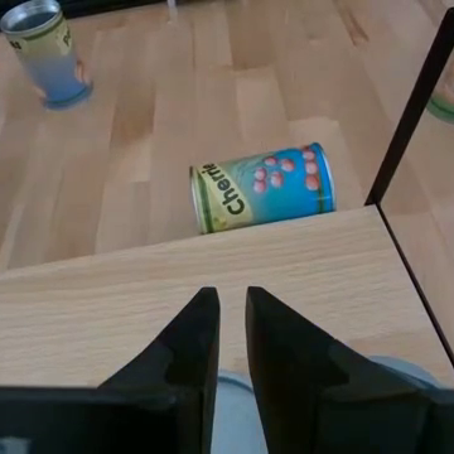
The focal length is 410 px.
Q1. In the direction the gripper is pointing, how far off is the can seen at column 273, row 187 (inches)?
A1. 7.3 inches.

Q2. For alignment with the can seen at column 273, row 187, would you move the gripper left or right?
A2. Right.

